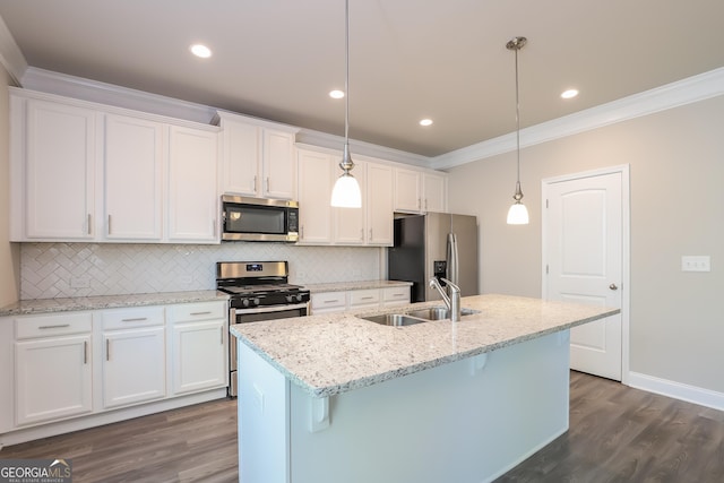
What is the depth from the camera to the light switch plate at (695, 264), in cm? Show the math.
Edges: (681, 263), (710, 263)
True size parallel to the image plane ≈ 24.5 cm
Apparent size = 710 − 681 = 29 px
Focal length ≈ 350 px
Distance = focal length × true size ÷ apparent size = 350 × 24.5 ÷ 29 = 295.7 cm
